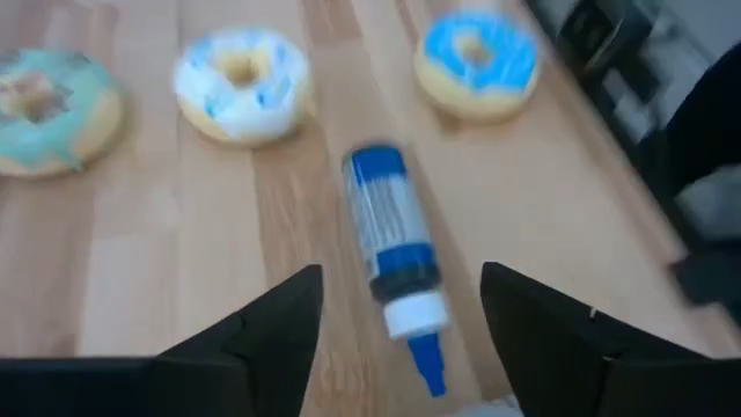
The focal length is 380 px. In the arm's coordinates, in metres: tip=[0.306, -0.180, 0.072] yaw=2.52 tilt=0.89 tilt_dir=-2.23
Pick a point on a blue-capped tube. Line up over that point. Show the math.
Blue-capped tube: at (394, 257)
Where the gripper would land: (390, 328)
Gap right in the image: about 0.001 m
Gap up in the image: about 0.028 m
Image right, in the arm's axes = (cos(yaw), sin(yaw)) = (cos(2.52), sin(2.52)) = (-0.813, 0.582)
Image up, in the arm's axes = (-sin(yaw), cos(yaw)) = (-0.582, -0.813)
Move = gap right * image right + gap up * image up = 0.001 * (-0.813, 0.582) + 0.028 * (-0.582, -0.813) = (-0.017, -0.022) m
Goal = tip + move = (0.306, -0.180) + (-0.017, -0.022) = (0.289, -0.202) m
Distance to move = sqrt((-0.017)^2 + (-0.022)^2) = 0.028 m
Lined up to begin with (within 0.02 m)? 0.028 >= 0.02, so no
